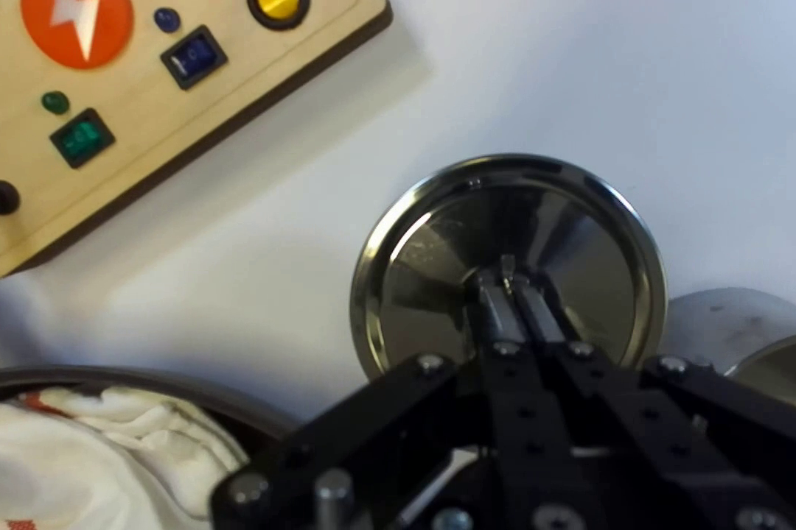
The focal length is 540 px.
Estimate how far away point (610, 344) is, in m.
0.192
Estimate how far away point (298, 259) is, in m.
0.247
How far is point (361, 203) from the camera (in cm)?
24.0
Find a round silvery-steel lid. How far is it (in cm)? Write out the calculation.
Pixel: (525, 207)
Opposite edges: (355, 269), (659, 256)
Size in pixels = √((659 − 355)² + (269 − 256)²) = 304 px
Actual size ≈ 10.5 cm
Distance from the camera = focal length × actual size / size in pixels = 540 × 10.5 / 304 = 18.7 cm
